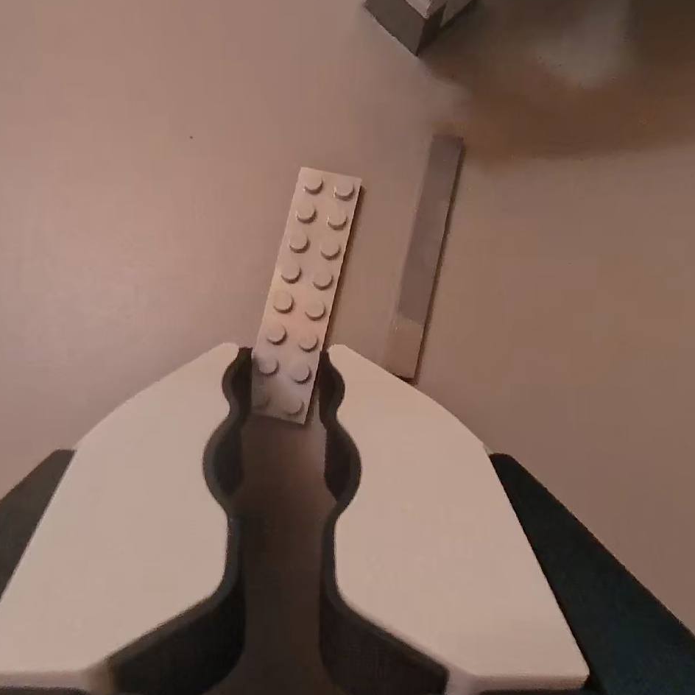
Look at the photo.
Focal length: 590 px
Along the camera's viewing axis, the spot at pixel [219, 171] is 15.8cm out.
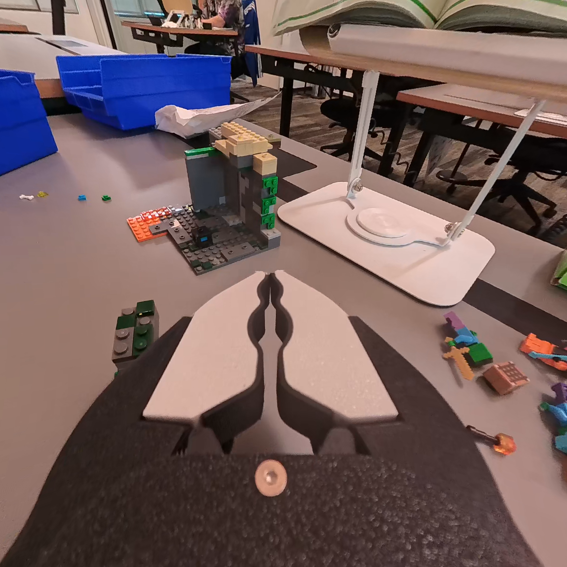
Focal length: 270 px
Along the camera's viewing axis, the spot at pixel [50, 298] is 21.4cm out.
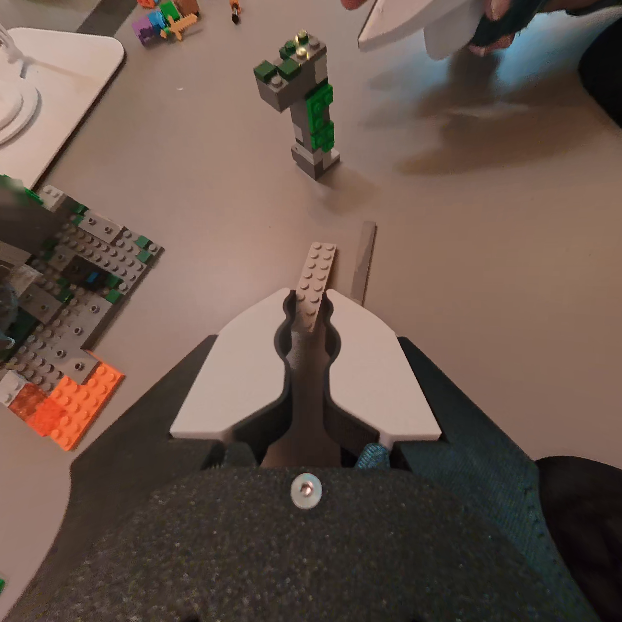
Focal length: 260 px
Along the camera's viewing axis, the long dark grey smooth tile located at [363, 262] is 16.4cm out.
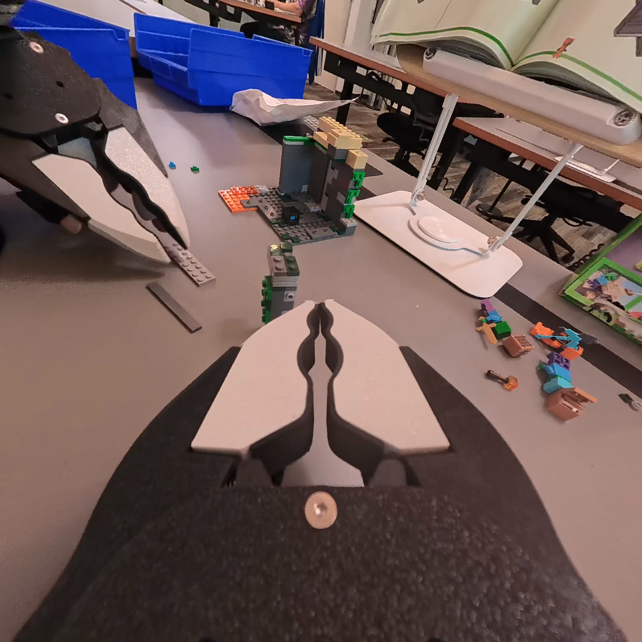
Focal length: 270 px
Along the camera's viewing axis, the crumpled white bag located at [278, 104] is 44.3cm out.
